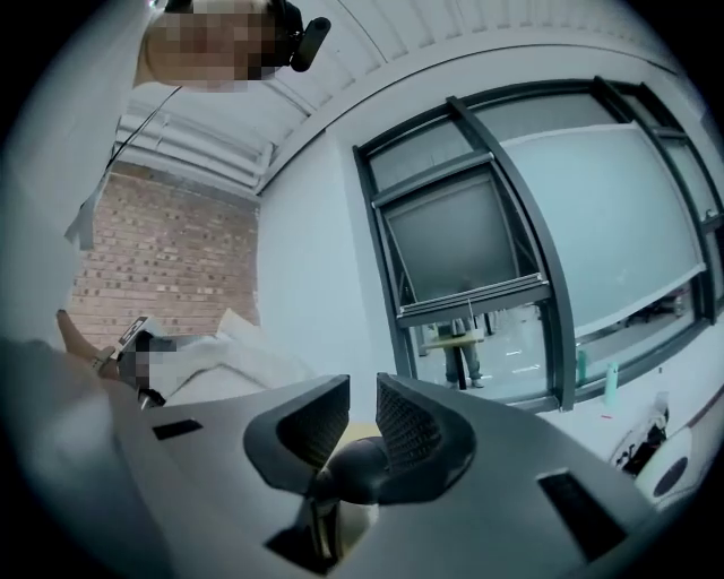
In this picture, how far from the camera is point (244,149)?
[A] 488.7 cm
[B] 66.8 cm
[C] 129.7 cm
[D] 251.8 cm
C
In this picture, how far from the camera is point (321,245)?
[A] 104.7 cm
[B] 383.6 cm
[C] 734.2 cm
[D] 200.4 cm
A
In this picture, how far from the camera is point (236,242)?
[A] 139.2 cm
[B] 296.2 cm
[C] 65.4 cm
A
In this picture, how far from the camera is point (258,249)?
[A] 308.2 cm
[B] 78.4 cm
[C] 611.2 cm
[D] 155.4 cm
D
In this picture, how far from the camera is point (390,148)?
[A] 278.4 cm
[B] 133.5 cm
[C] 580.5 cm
B
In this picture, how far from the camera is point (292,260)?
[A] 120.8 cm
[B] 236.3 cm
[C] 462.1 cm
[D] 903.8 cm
A
